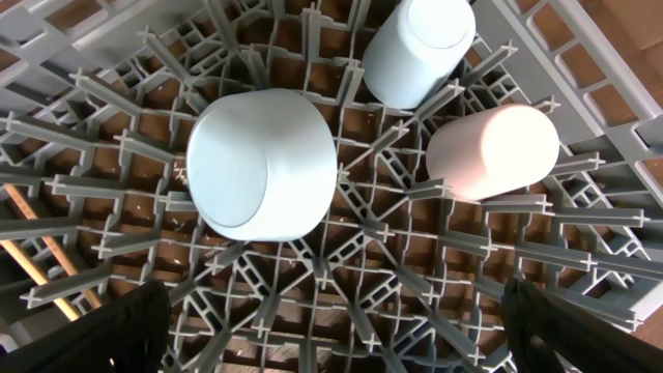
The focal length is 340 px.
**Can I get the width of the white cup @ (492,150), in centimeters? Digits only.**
5.8

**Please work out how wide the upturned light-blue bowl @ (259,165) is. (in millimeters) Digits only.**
110

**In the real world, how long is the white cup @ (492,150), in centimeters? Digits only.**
10.2

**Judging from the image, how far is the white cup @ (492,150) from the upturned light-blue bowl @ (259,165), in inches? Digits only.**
6.0

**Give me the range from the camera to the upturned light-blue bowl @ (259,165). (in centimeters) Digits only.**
20.8

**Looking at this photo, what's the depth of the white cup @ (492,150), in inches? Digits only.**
8.7

